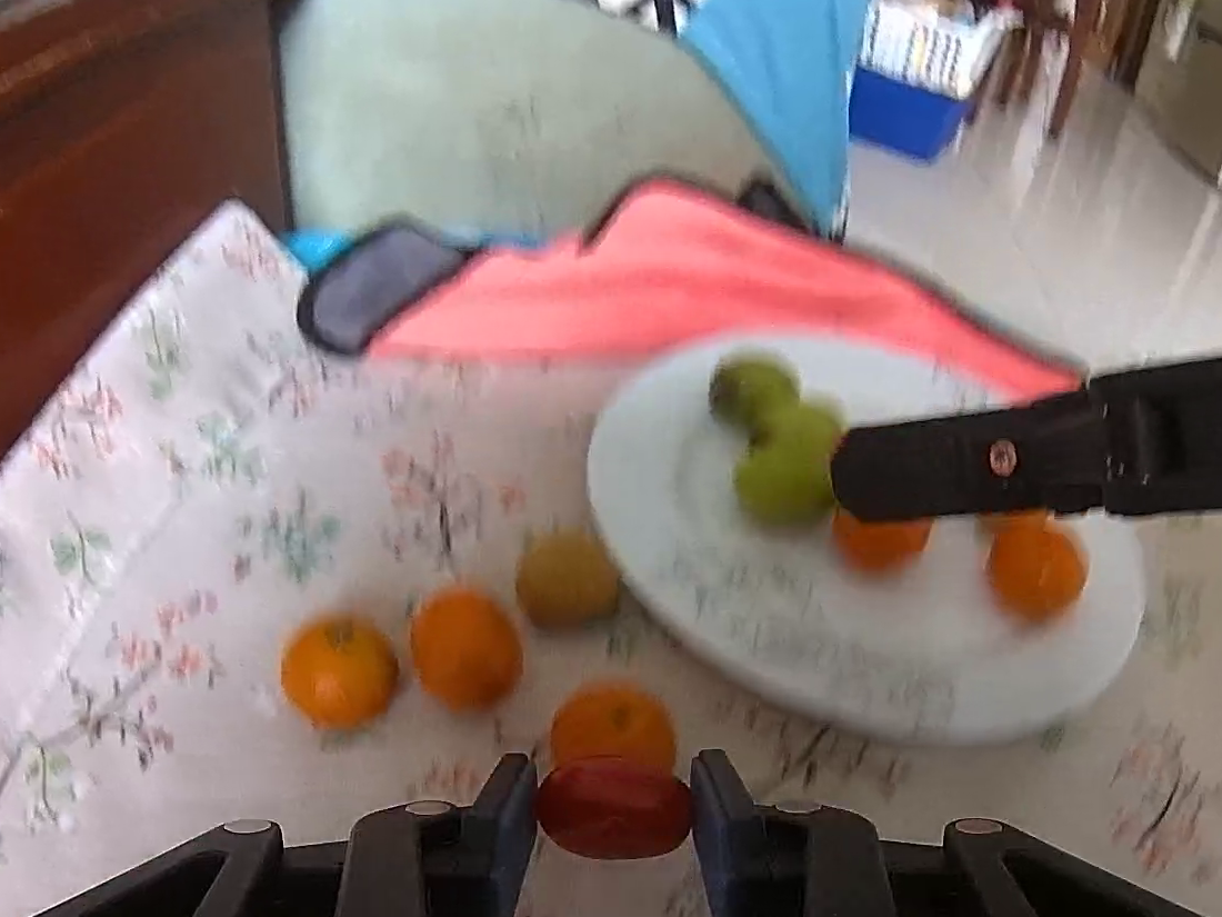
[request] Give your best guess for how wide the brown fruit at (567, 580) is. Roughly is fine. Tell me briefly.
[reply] Best guess: 0.03 m.
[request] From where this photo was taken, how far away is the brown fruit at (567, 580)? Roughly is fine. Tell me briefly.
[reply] About 0.23 m from the camera.
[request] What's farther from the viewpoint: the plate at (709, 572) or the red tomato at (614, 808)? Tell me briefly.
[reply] The plate is more distant.
